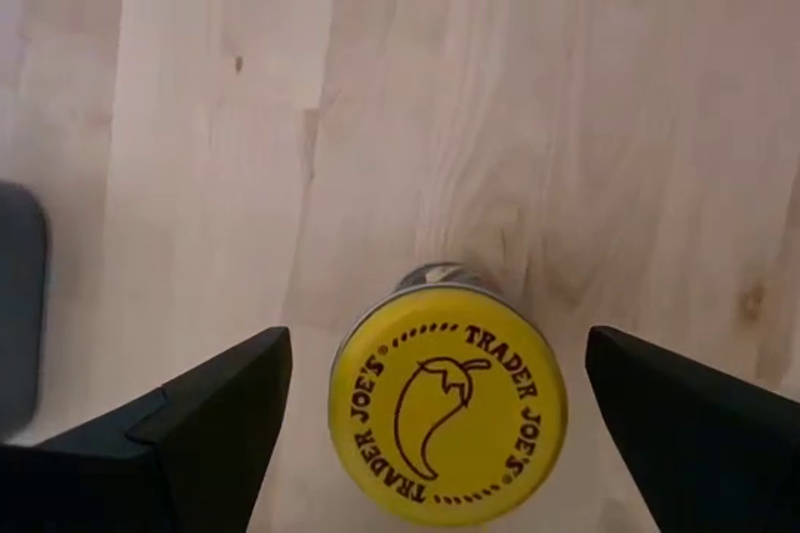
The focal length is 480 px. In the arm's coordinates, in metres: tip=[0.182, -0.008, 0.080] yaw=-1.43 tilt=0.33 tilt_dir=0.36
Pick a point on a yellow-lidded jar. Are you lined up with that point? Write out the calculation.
Yellow-lidded jar: at (448, 422)
Going straight down, the gripper lands at: (436, 355)
Offset right in the picture ≈ 0.002 m
Offset up in the picture ≈ -0.009 m
Picture right, in the arm's axes = (cos(yaw), sin(yaw)) = (cos(-1.43), sin(-1.43)) = (0.140, -0.990)
Picture up, in the arm's axes = (-sin(yaw), cos(yaw)) = (0.990, 0.140)
Move = offset right * picture right + offset up * picture up = 0.002 * (0.140, -0.990) + (-0.009) * (0.990, 0.140) = (-0.009, -0.003) m
Goal = tip + move = (0.182, -0.008) + (-0.009, -0.003) = (0.173, -0.011) m
Distance to move = sqrt((-0.009)^2 + (-0.003)^2) = 0.009 m
Lined up (within 0.02 m)? 0.009 < 0.02, so yes
